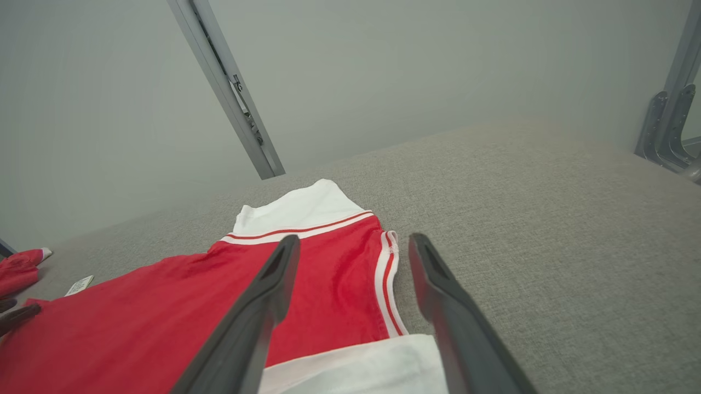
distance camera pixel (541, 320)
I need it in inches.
6.2 in
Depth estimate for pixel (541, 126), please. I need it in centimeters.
35.2 cm
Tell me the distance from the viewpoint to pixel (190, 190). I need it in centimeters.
75.5 cm
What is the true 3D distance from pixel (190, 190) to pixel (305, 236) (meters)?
0.651 m
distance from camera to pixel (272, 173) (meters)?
0.743 m
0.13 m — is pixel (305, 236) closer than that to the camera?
no
